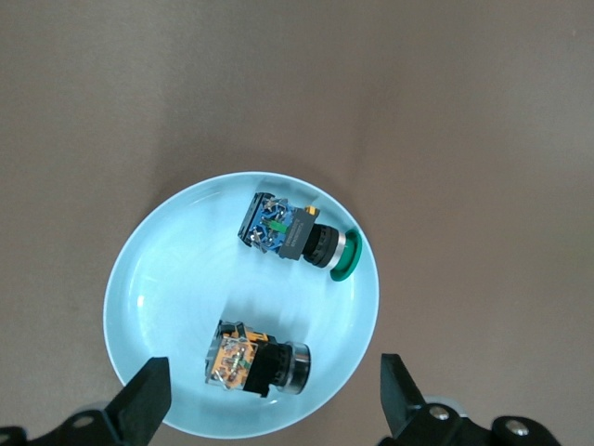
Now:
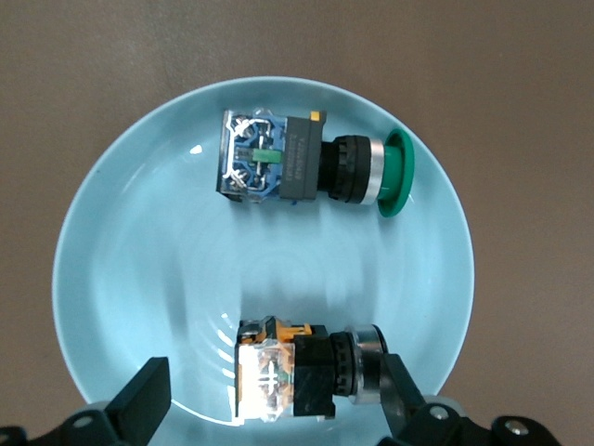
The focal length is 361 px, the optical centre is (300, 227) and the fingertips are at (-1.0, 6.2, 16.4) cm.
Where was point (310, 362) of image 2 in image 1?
[263, 358]
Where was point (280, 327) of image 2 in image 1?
[247, 331]
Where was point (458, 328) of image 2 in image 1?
[354, 360]
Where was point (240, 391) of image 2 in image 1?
[214, 366]
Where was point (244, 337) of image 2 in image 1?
[224, 332]
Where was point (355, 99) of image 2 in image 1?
[337, 205]
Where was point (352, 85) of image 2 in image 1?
[335, 191]
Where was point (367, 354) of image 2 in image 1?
[298, 362]
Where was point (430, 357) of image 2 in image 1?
[331, 374]
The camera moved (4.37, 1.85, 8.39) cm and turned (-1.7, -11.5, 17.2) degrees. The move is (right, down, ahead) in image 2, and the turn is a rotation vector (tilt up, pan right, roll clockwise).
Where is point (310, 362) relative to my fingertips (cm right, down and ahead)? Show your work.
Same point in image 1: (263, 358)
Lens distortion: small
Without the rotation = (263, 358) rotated by (1.7, 11.5, -17.2) degrees = (374, 342)
Shift in x = 374 − 310 = 64 px
Pixels from centre = 374 − 300 = 74 px
Depth = (focal length × move right − pixels from centre × move ahead) ÷ shift = (361 × 4.37 − 74 × 8.39) ÷ 64 = (1577.57 − 620.86) ÷ 64 = 956.71 ÷ 64 = 14.9 cm
Right of the camera = (x − centre x) × depth ÷ focal length = (310 − 300) × 14.9 ÷ 361 = 0.4 cm
Down from the camera = (y − centre y) × depth ÷ focal length = (362 − 227) × 14.9 ÷ 361 = 5.6 cm
From the fingertips = (right, down, depth) − fingertips = (0.4, 5.6, 14.9) − (-1.0, 6.2, 16.4) = (1.4, -0.6, -1.5) cm
If I closed now, would that point be between the fingertips? yes
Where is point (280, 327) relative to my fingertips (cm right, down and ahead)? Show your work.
Same point in image 1: (247, 331)
Lens distortion: small
Without the rotation = (247, 331) rotated by (1.7, 11.5, -17.2) degrees = (350, 320)
Shift in x = 350 − 280 = 70 px
Pixels from centre = 350 − 300 = 50 px
Depth = (focal length × move right − pixels from centre × move ahead) ÷ shift = (361 × 4.37 − 50 × 8.39) ÷ 70 = (1577.57 − 419.5) ÷ 70 = 1158.07 ÷ 70 = 16.5 cm
Right of the camera = (x − centre x) × depth ÷ focal length = (280 − 300) × 16.5 ÷ 361 = -0.9 cm
Down from the camera = (y − centre y) × depth ÷ focal length = (327 − 227) × 16.5 ÷ 361 = 4.6 cm
From the fingertips = (right, down, depth) − fingertips = (-0.9, 4.6, 16.5) − (-1.0, 6.2, 16.4) = (0.1, -1.6, 0.1) cm
If I closed now, would that point be between the fingertips? maybe
